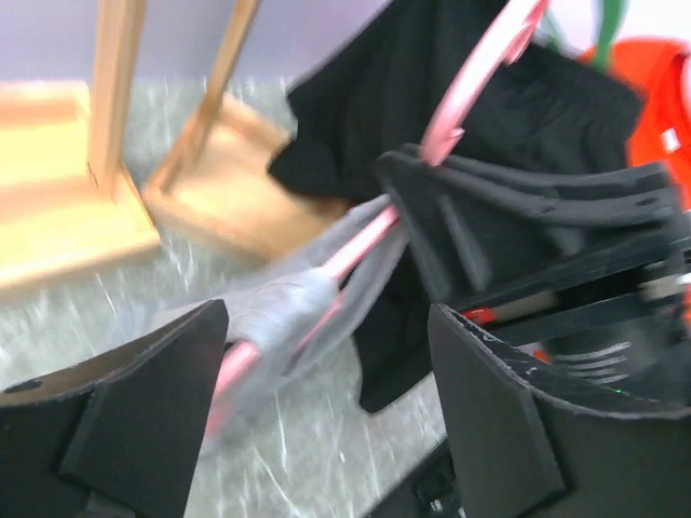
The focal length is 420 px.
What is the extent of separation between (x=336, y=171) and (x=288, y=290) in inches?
21.13

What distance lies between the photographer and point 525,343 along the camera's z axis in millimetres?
176

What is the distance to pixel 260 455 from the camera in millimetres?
505

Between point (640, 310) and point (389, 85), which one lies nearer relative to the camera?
point (640, 310)

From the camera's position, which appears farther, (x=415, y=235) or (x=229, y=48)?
(x=229, y=48)

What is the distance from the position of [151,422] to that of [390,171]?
0.150m

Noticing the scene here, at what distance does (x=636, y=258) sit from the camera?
14.5cm

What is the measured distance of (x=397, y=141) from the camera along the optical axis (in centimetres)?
54.9

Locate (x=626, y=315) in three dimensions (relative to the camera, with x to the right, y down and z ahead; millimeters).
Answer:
(101, 19, 150)

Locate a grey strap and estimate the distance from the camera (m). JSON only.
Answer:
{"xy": [283, 308], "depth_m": 0.161}

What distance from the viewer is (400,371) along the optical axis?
53.7 cm

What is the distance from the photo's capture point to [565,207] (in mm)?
164

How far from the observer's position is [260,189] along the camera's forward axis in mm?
675

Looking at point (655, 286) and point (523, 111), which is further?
point (523, 111)

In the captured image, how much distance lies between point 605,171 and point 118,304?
0.533 m

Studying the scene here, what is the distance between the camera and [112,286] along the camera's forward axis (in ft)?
1.650

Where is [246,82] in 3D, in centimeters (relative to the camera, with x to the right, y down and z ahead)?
(-17.9, -33.0, 77.3)

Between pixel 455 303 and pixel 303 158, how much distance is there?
1.769ft
